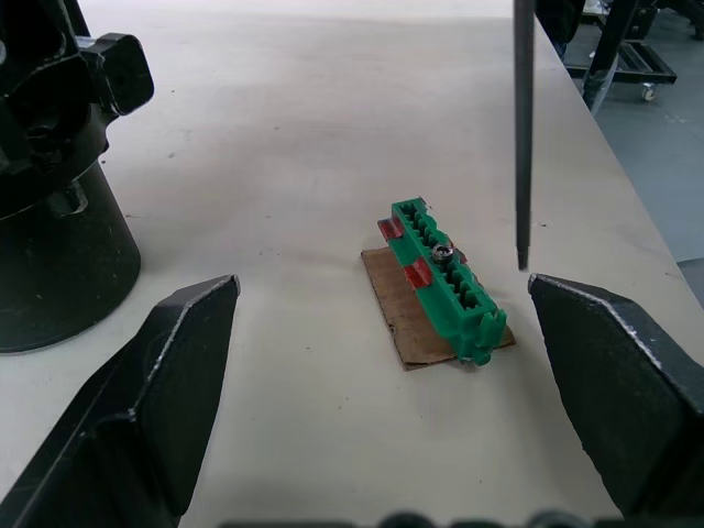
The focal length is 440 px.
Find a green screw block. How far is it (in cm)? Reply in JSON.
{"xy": [463, 314], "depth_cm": 9.0}
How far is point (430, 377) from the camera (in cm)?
9.5
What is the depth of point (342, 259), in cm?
12.1
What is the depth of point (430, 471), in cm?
8.1
